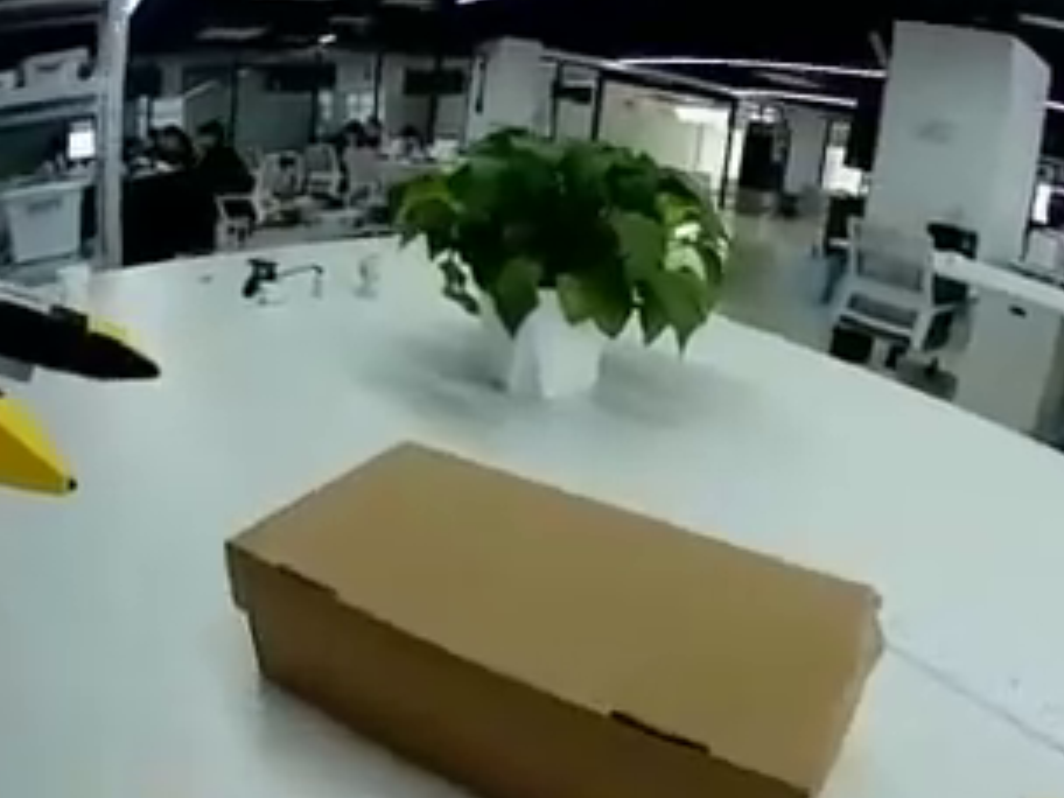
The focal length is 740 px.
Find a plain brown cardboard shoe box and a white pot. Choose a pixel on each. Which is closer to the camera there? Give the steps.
Plain brown cardboard shoe box: at (642, 684), depth ~ 28.5 cm
White pot: at (551, 362), depth ~ 80.3 cm
Depths: 28.5 < 80.3
Closer: plain brown cardboard shoe box
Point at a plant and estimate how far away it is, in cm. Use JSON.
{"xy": [589, 222], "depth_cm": 69.2}
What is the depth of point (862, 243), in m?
3.234
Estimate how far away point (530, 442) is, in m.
0.710
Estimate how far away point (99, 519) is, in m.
0.493
